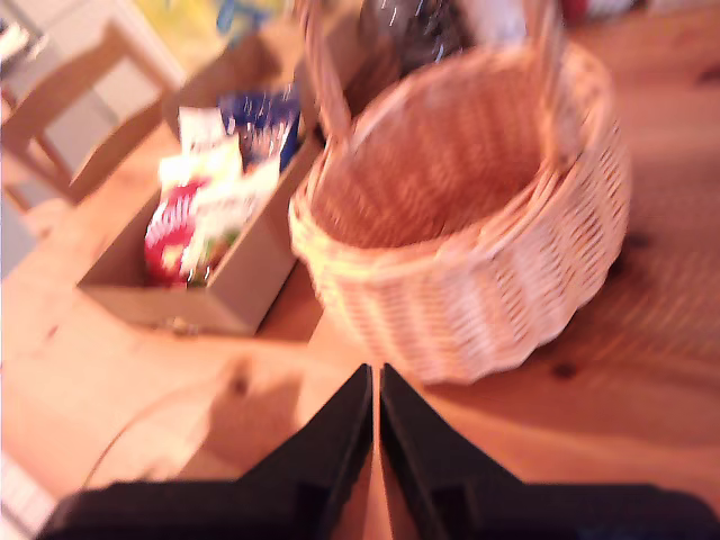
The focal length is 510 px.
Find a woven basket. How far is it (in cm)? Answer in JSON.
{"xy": [458, 218], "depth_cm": 43.3}
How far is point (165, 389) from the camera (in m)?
0.454
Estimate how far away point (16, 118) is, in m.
0.888
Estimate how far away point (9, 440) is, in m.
0.509
